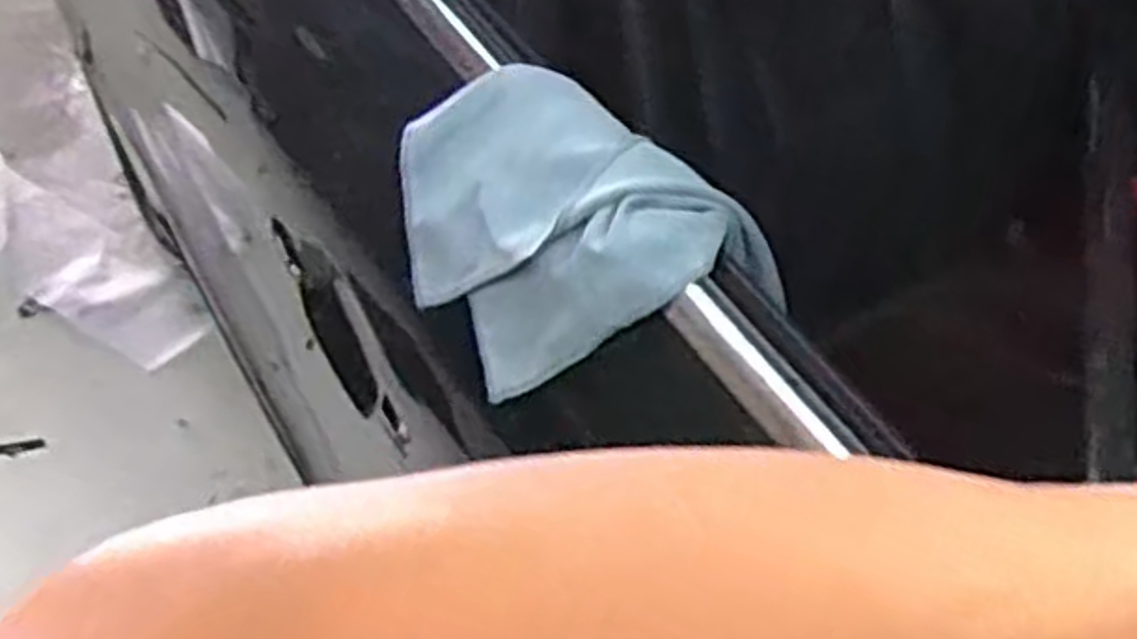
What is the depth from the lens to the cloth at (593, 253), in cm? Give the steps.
Edges: (418, 307), (736, 200)
Real size parallel to the image plane ≈ 16.5 cm
Size in the image = √((736 - 418)² + (307 - 200)²) = 336 px
Focal length ≈ 1120 px
Distance from the camera = focal length × real size / size in the image = 1120 × 16.5 / 336 = 55.0 cm
